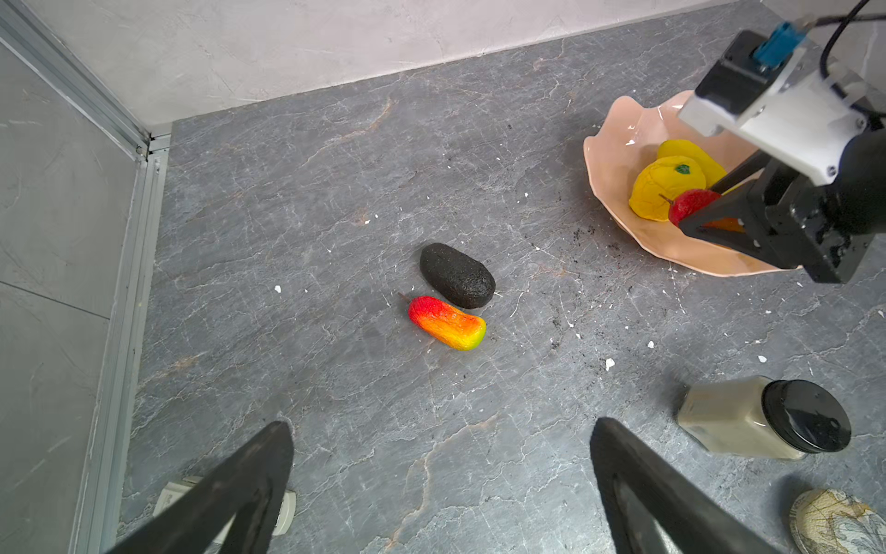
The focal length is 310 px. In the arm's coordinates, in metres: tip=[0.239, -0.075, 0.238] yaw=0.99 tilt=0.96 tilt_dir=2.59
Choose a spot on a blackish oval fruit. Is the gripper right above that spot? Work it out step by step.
Blackish oval fruit: pixel (457, 281)
Going straight down, the gripper lands at: (448, 447)
Gap right in the image ≈ 0.012 m
Gap up in the image ≈ 0.143 m
Image right, in the arm's axes = (cos(yaw), sin(yaw)) = (cos(0.99), sin(0.99)) = (0.549, 0.836)
Image up, in the arm's axes = (-sin(yaw), cos(yaw)) = (-0.836, 0.549)
Move = gap right × image right + gap up × image up = 0.012 × (0.549, 0.836) + 0.143 × (-0.836, 0.549) = (-0.113, 0.089) m
Target = tip + move = (0.239, -0.075) + (-0.113, 0.089) = (0.126, 0.014) m
Length of the move = √((-0.113)² + 0.089²) = 0.144 m
Lined up (within 0.02 m)? 0.144 ≥ 0.02, so no
